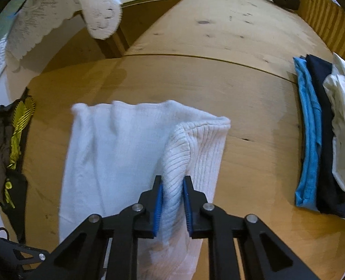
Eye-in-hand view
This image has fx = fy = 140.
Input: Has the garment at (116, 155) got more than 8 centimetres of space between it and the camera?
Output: yep
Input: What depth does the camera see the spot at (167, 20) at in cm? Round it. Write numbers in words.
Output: twenty-nine centimetres
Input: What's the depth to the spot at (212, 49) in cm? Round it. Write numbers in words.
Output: twenty-one centimetres
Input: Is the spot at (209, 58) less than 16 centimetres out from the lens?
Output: nope
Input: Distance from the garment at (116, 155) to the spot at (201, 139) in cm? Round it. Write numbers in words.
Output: nine centimetres
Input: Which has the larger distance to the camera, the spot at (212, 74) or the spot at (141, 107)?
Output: the spot at (212, 74)
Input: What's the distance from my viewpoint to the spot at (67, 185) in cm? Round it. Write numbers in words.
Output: fourteen centimetres
